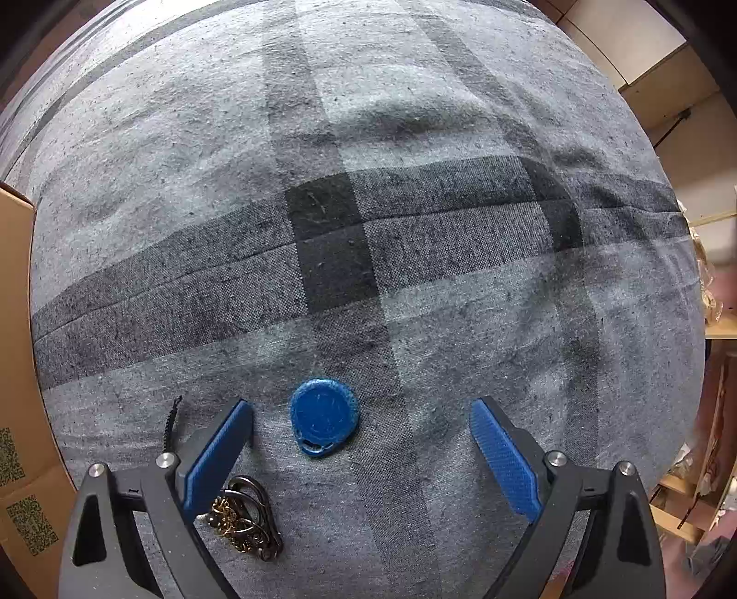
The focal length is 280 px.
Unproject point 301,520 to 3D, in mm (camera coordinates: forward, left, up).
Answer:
(105, 29, -92)

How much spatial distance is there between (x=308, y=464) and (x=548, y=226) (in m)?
0.154

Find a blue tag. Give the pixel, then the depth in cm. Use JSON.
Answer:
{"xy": [324, 417], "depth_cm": 10.3}

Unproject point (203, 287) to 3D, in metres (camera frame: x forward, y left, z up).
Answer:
(0.104, 0.066, 0.014)

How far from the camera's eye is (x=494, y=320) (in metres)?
0.110

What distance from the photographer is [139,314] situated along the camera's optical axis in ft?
0.332

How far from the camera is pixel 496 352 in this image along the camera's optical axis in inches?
4.30

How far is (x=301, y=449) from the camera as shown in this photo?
104mm

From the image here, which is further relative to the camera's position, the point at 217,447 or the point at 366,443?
the point at 366,443

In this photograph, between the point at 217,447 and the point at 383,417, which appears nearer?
the point at 217,447

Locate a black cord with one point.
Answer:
[170,425]

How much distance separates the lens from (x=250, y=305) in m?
0.106

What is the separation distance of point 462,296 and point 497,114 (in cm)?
11.2

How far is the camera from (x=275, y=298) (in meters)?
0.106

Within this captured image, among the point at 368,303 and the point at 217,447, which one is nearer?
the point at 217,447

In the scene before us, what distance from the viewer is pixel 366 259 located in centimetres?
10.8

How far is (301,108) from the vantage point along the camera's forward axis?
0.358 ft

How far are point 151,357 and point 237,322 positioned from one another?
0.049m

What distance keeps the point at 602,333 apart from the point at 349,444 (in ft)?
0.473
